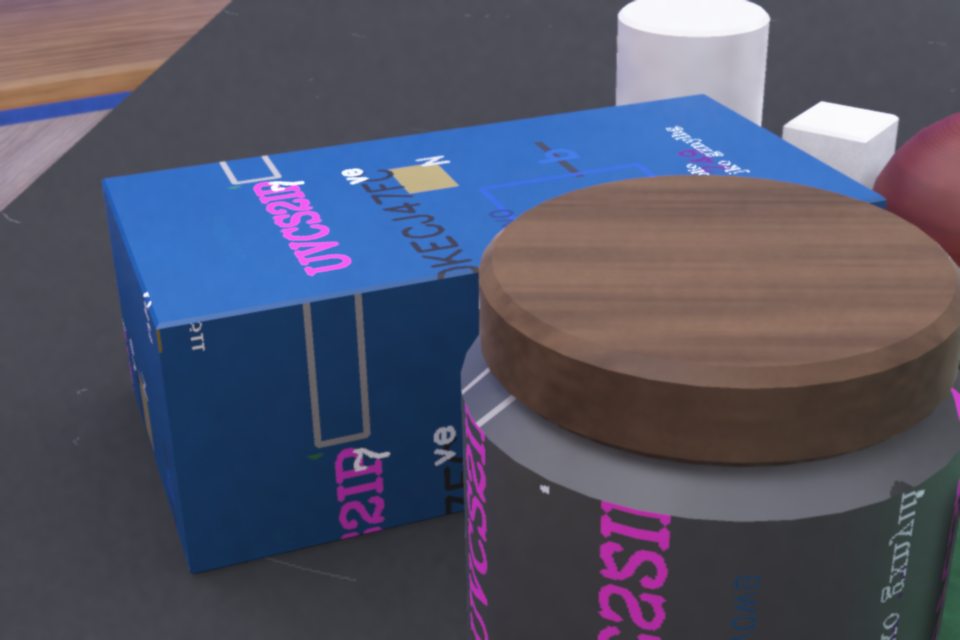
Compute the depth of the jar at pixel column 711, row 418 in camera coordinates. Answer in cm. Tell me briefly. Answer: 17.3 cm or so.
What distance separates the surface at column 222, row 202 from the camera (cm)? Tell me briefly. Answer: Its depth is about 31.7 cm.
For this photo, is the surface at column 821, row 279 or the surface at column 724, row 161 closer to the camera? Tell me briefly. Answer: The surface at column 821, row 279, by the look of it.
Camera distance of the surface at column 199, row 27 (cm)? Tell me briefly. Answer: It's roughly 165.2 cm from the lens.
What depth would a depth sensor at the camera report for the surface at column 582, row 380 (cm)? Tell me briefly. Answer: Its depth is about 17.9 cm.
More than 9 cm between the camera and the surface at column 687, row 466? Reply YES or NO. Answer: YES
